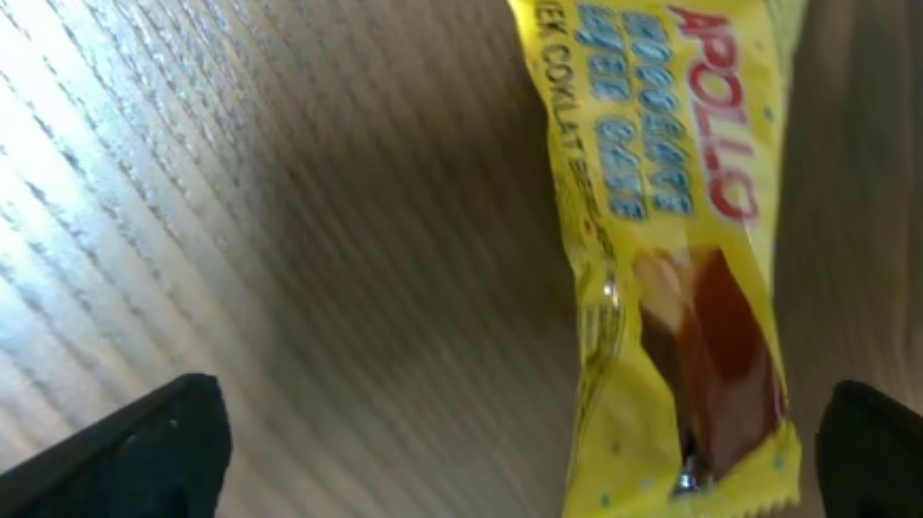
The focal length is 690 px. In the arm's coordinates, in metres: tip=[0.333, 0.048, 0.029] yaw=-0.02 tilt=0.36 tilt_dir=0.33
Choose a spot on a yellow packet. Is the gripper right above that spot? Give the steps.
Yellow packet: at (656, 32)
Going straight down, the gripper lands at: (441, 279)
Gap right in the picture: about 0.029 m
Gap up in the picture: about 0.049 m
Picture right, in the arm's axes = (cos(yaw), sin(yaw)) = (cos(-0.02), sin(-0.02)) = (1.000, -0.020)
Picture up, in the arm's axes = (-sin(yaw), cos(yaw)) = (0.020, 1.000)
Move = gap right * picture right + gap up * picture up = 0.029 * (1.000, -0.020) + 0.049 * (0.020, 1.000) = (0.030, 0.048) m
New position = tip + move = (0.333, 0.048) + (0.030, 0.048) = (0.363, 0.096) m
Length of the move = sqrt(0.030^2 + 0.048^2) = 0.057 m
Lined up (within 0.02 m)? 0.057 >= 0.02, so no
